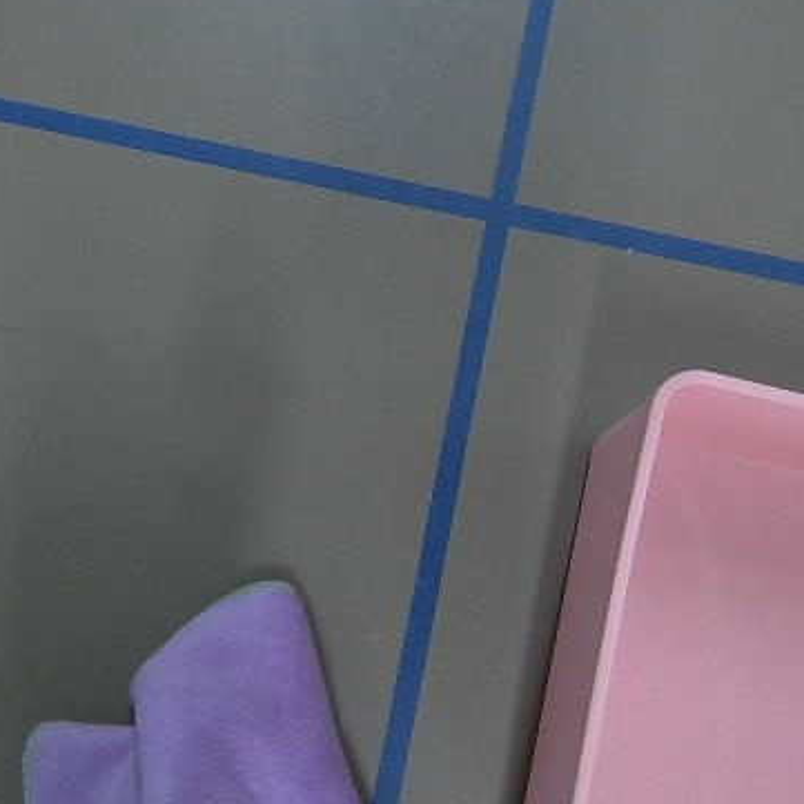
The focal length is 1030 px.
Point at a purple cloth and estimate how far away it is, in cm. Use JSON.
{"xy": [226, 785], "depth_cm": 34.4}
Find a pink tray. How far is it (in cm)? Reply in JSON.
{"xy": [785, 689], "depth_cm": 40.1}
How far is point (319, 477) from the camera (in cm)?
41.9
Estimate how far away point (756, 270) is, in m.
0.431
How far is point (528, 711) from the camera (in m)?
0.403
